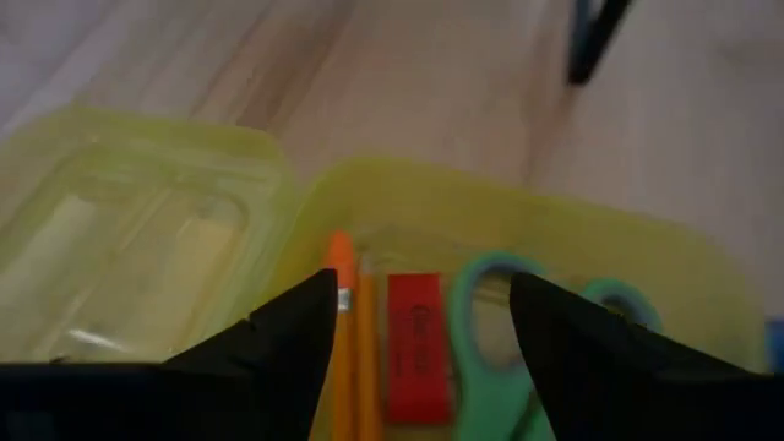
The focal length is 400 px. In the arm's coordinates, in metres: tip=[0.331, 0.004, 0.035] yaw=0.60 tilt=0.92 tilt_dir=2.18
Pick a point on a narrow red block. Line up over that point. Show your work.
Narrow red block: pixel (418, 381)
Spot straight below the gripper: (425, 330)
Gap right in the image: about -0.003 m
Gap up in the image: about -0.016 m
Image right, in the arm's axes = (cos(yaw), sin(yaw)) = (cos(0.60), sin(0.60)) = (0.825, 0.565)
Image up, in the arm's axes = (-sin(yaw), cos(yaw)) = (-0.565, 0.825)
Move = gap right * image right + gap up * image up = -0.003 * (0.825, 0.565) + (-0.016) * (-0.565, 0.825) = (0.007, -0.015) m
New position = tip + move = (0.331, 0.004) + (0.007, -0.015) = (0.338, -0.011) m
Length of the move = sqrt(0.007^2 + (-0.015)^2) = 0.017 m
Lined up to begin with (within 0.02 m)? 0.017 < 0.02, so yes
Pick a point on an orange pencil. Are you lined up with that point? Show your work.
Orange pencil: pixel (338, 251)
Spot straight below the gripper: (425, 330)
Gap right in the image: about -0.032 m
Gap up in the image: about 0.028 m
Image right, in the arm's axes = (cos(yaw), sin(yaw)) = (cos(0.60), sin(0.60)) = (0.825, 0.565)
Image up, in the arm's axes = (-sin(yaw), cos(yaw)) = (-0.565, 0.825)
Move = gap right * image right + gap up * image up = -0.032 * (0.825, 0.565) + 0.028 * (-0.565, 0.825) = (-0.042, 0.005) m
New position = tip + move = (0.331, 0.004) + (-0.042, 0.005) = (0.289, 0.009) m
Length of the move = sqrt((-0.042)^2 + 0.005^2) = 0.042 m
Lined up (within 0.02 m)? 0.042 >= 0.02, so no
